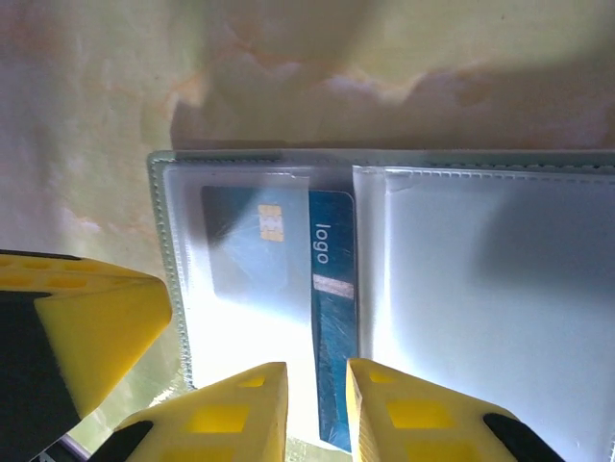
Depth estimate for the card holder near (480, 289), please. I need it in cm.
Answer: 9 centimeters
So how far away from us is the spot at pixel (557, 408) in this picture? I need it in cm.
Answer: 8 centimeters
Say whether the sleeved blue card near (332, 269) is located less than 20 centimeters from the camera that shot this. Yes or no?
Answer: Yes
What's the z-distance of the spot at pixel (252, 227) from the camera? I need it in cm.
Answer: 12 centimeters
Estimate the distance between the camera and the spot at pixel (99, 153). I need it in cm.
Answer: 16 centimeters
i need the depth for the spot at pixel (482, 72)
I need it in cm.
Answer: 8 centimeters
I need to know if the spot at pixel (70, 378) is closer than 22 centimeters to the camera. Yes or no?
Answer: Yes
